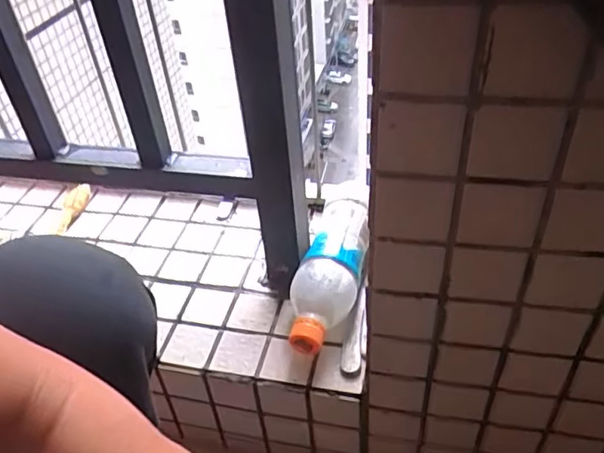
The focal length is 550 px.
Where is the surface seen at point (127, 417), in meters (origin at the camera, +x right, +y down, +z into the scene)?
(-0.075, 0.082, 0.233)

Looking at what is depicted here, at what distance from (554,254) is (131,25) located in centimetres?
37.5

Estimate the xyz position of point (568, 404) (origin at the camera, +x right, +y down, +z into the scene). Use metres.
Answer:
(0.206, 0.138, 0.422)

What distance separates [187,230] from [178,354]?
0.187m

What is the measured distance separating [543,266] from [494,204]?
60mm

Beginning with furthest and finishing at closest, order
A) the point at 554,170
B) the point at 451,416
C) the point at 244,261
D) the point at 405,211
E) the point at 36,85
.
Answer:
the point at 244,261 → the point at 36,85 → the point at 451,416 → the point at 405,211 → the point at 554,170

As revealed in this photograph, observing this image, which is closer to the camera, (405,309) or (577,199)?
(577,199)

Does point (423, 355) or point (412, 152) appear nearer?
point (412, 152)

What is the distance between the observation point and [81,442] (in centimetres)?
21.6

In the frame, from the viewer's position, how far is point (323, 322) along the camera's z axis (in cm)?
48.9

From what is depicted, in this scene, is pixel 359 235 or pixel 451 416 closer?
pixel 451 416

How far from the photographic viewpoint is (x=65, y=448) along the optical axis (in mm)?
214

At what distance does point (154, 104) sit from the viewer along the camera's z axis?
0.510 meters

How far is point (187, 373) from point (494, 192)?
0.339 meters

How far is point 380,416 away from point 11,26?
0.482 metres

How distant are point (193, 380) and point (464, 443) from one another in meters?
0.256

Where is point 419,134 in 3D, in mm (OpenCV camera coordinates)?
(63, -50, 294)

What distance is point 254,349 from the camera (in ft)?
1.724

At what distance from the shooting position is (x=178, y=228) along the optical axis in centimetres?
67.5

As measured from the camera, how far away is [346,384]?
0.485 meters

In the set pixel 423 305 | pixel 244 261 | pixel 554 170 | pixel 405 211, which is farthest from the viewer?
pixel 244 261

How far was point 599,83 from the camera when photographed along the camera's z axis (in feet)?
0.831

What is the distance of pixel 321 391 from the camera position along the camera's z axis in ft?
1.595
